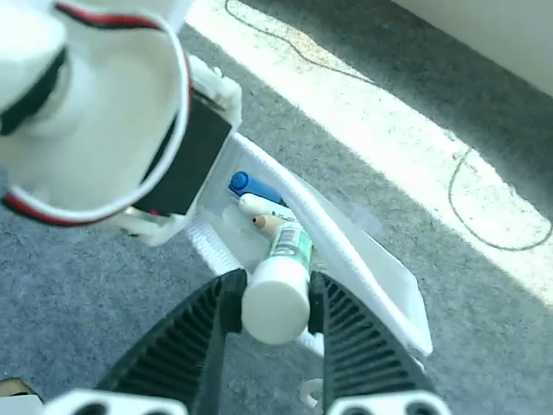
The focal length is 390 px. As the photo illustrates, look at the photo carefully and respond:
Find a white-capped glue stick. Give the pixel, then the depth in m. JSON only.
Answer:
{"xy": [281, 280], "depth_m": 0.115}

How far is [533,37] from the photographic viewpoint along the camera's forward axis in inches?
14.63

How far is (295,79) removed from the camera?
1.316 ft

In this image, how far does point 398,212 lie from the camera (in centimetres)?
34.6

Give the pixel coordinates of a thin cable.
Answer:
[450,192]

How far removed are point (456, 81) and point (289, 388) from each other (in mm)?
337

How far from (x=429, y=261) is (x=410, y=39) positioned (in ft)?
0.818

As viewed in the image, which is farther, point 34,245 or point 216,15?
point 216,15

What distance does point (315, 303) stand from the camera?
116mm

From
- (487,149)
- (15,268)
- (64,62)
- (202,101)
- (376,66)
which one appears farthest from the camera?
(376,66)

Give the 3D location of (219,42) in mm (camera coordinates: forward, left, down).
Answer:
(418, 71, -177)

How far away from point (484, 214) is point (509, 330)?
0.324 ft

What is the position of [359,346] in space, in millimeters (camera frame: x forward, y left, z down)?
(93, -18, 33)

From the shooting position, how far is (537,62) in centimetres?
38.6

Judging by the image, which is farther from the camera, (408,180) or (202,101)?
(408,180)

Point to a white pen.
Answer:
(260, 207)

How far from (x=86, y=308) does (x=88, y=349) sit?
3.2cm

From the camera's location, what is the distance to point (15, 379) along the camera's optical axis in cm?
28.3

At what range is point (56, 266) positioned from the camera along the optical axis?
1.050ft

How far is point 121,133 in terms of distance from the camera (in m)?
0.088

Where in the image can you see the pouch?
(346, 251)
